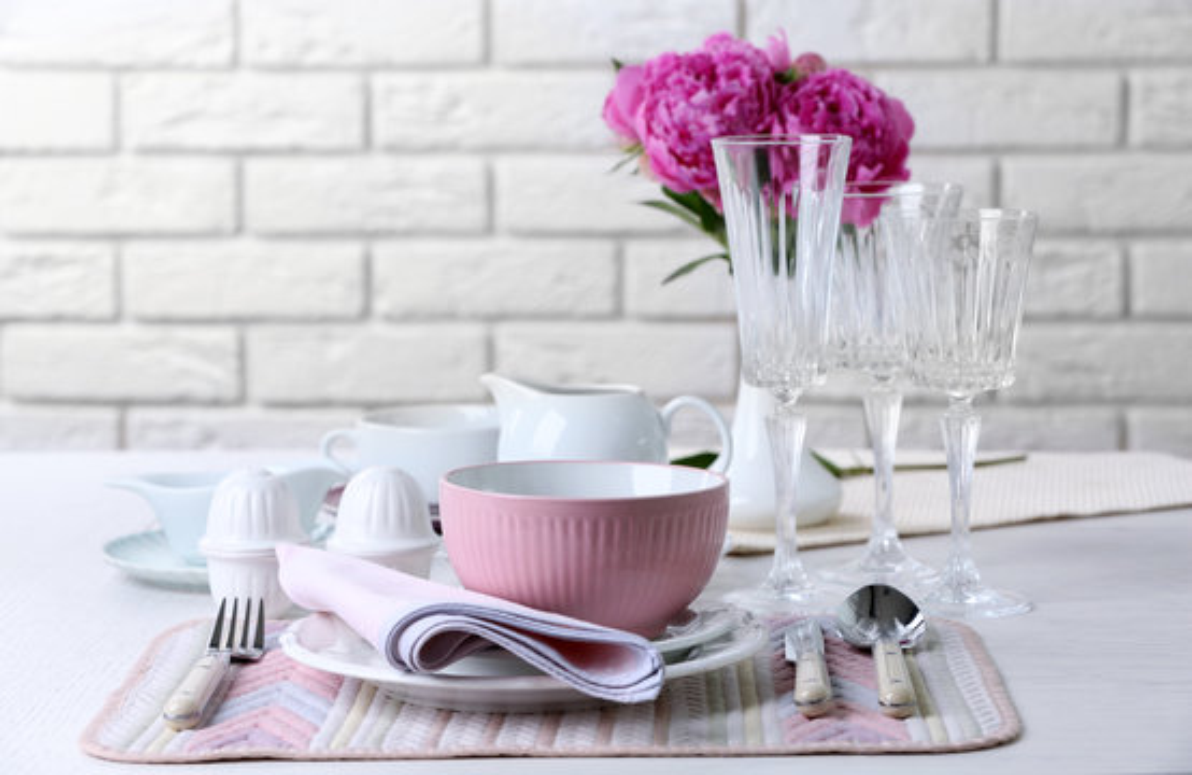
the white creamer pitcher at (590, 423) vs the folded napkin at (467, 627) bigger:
the folded napkin
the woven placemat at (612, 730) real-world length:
41.8 centimetres
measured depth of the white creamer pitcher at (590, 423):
142.9 centimetres
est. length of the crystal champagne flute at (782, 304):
26.8 centimetres
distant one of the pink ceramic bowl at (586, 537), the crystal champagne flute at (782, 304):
the crystal champagne flute
